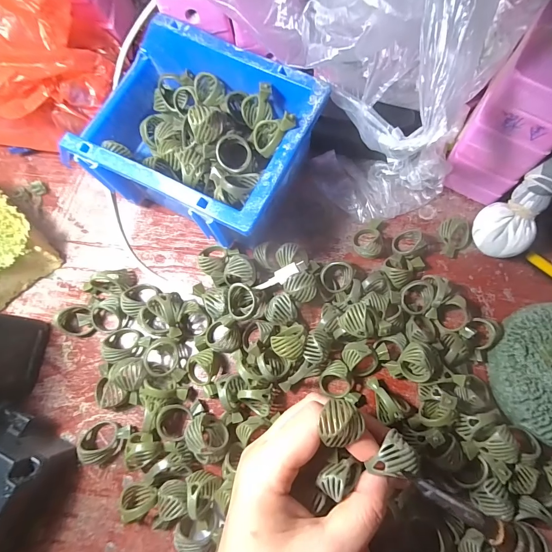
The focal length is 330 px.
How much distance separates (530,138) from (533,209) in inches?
2.14

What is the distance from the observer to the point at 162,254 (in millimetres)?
291

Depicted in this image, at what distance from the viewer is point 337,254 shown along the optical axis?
277 mm

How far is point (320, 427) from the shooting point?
161 mm

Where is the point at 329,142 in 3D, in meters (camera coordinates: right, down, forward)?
(0.049, -0.118, 0.291)

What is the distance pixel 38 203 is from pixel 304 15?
0.882 feet

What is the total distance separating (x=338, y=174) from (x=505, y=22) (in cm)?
14.9

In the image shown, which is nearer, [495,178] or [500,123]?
[500,123]

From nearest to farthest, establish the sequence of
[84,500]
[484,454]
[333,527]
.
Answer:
[333,527] → [484,454] → [84,500]

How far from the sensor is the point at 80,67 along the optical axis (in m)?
0.281

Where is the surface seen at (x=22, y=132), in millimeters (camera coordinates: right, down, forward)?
(-212, -120, 303)

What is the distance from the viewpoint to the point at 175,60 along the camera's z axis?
274 millimetres

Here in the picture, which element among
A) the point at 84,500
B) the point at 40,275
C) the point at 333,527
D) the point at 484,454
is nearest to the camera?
the point at 333,527

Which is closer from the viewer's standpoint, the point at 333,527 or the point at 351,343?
the point at 333,527

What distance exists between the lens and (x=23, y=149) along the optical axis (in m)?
0.322

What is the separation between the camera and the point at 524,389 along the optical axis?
216 millimetres

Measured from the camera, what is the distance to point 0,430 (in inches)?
9.06

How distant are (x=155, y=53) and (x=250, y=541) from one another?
343 mm

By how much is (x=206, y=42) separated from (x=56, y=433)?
0.308 meters

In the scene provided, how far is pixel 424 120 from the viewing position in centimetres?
17.9

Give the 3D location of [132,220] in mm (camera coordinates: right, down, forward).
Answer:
(-122, -47, 301)

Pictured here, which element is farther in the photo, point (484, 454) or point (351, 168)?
point (351, 168)

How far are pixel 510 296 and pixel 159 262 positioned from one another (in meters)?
0.296
